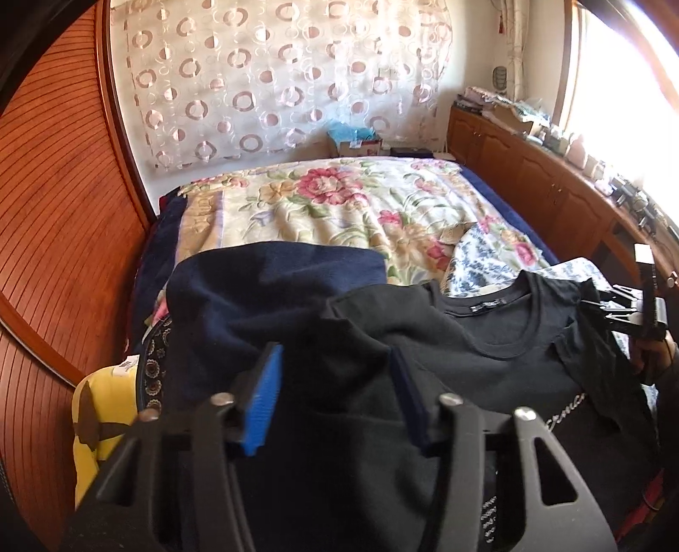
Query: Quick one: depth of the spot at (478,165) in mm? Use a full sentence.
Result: The camera is separated from the spot at (478,165) by 1570 millimeters.
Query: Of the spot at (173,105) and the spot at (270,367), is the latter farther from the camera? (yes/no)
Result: No
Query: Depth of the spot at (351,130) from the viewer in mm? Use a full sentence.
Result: Seen from the camera, the spot at (351,130) lies at a depth of 1539 millimeters.
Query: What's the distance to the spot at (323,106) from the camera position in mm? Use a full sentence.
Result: Measured from the camera, the spot at (323,106) is 1462 millimeters away.
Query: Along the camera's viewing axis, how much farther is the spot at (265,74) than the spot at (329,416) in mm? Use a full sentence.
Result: How much farther the spot at (265,74) is than the spot at (329,416) from the camera: 1091 millimeters.
